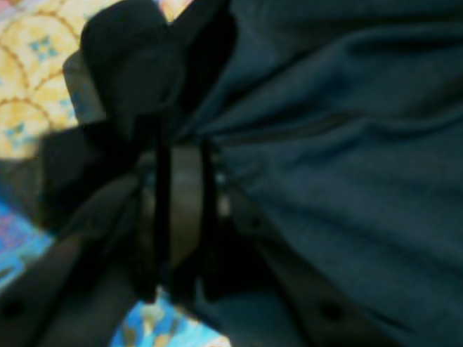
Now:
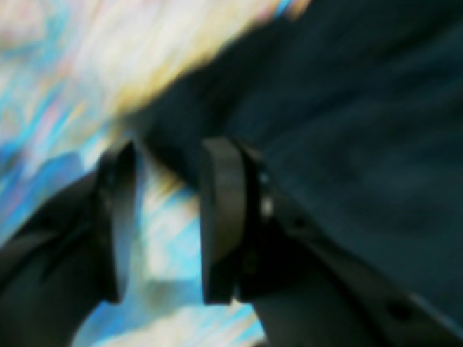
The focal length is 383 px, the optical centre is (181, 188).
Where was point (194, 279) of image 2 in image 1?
hidden
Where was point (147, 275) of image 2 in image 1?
hidden
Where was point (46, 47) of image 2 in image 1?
out of view
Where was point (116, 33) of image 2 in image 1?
out of view
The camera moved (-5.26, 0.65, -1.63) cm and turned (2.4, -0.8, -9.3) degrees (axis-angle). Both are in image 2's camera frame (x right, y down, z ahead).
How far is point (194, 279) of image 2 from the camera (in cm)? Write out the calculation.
Same point in image 1: hidden, so can't triangulate
Estimated depth ≈ 19.9 cm
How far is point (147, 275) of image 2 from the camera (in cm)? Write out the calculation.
Same point in image 1: hidden, so can't triangulate
Estimated depth ≈ 19.6 cm
